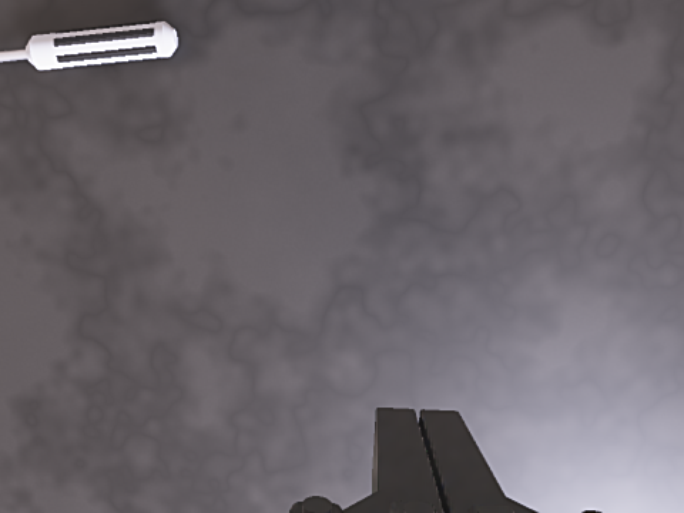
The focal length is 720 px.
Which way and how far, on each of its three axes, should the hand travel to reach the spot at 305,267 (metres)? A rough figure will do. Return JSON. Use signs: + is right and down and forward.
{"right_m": -0.02, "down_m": -0.02, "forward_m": 0.09}
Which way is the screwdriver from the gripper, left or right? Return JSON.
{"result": "left"}
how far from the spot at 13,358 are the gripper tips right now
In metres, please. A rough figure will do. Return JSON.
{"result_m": 0.16}
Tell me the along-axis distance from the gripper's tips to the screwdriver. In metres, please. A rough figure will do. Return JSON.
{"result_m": 0.08}
